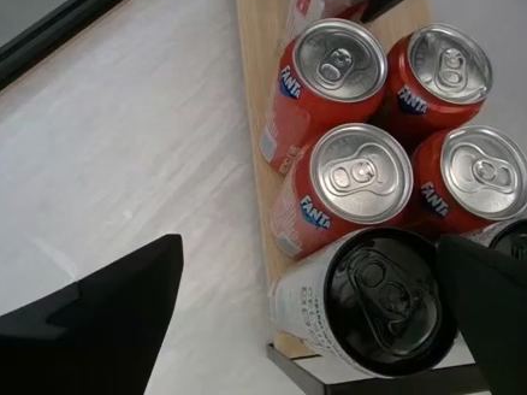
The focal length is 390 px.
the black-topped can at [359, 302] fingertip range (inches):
2.0
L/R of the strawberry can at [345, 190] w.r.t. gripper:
right
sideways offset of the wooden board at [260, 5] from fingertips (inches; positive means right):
-0.8
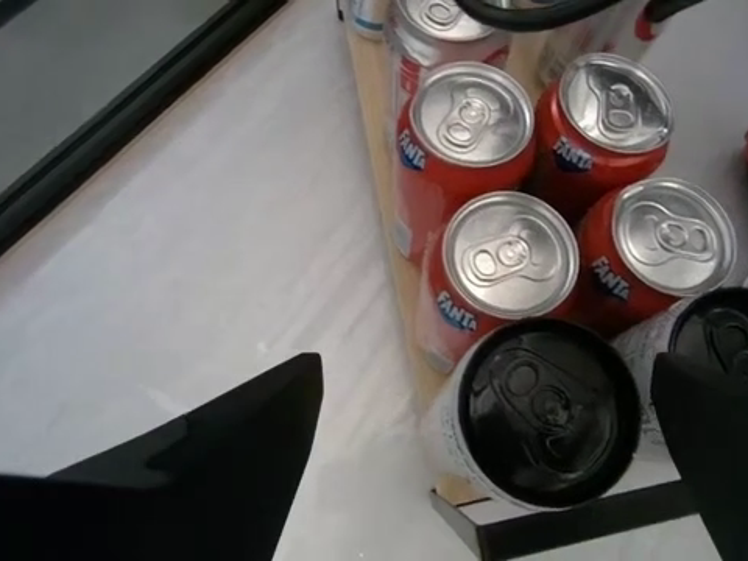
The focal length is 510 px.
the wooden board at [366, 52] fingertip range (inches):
13.0
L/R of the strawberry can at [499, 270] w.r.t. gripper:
right
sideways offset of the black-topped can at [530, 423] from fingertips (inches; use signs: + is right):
+0.7
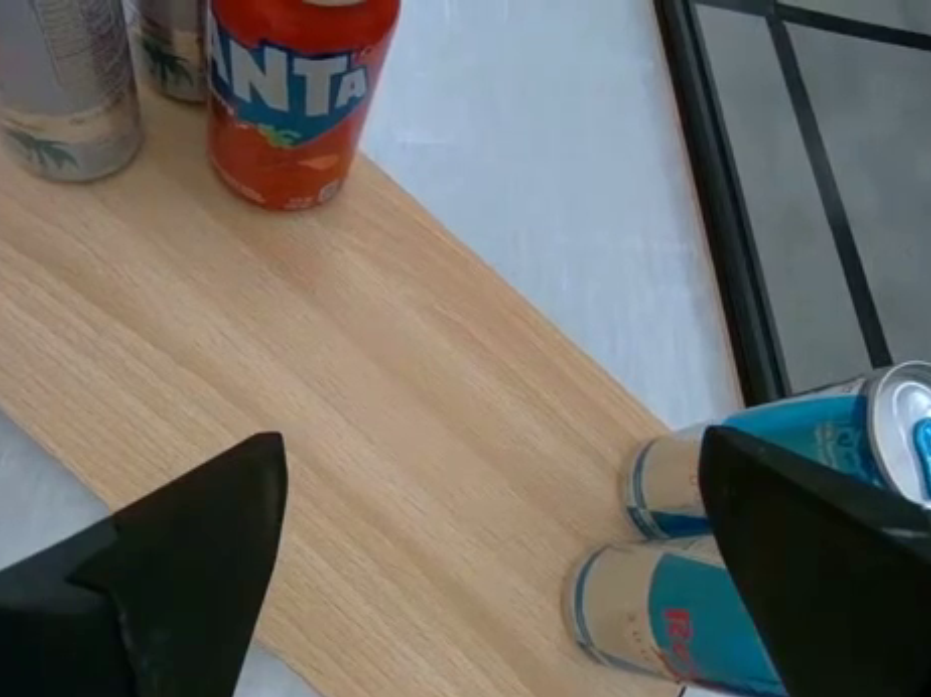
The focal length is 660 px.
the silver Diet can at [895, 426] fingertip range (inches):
6.2
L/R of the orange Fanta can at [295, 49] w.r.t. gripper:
left
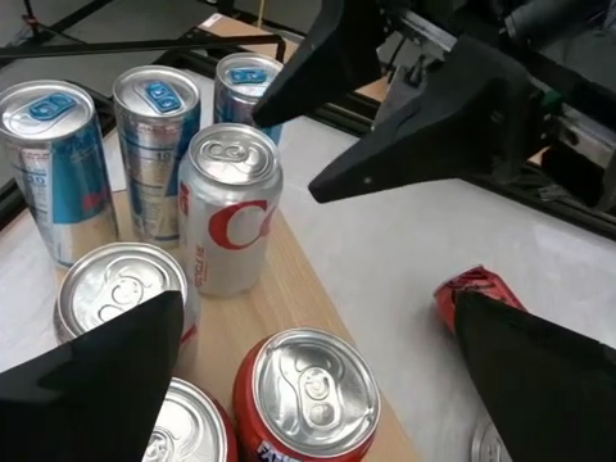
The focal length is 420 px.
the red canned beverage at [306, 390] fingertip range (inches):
2.9
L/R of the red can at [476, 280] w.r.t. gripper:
right
